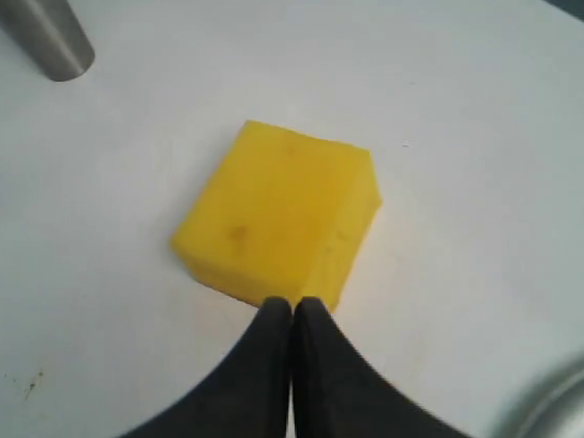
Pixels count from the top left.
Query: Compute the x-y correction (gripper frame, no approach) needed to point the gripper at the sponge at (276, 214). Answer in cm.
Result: Left by 0.5 centimeters, down by 4.1 centimeters
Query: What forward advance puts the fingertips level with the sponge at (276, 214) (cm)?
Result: 21.4 centimeters
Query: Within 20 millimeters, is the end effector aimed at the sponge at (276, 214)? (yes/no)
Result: No
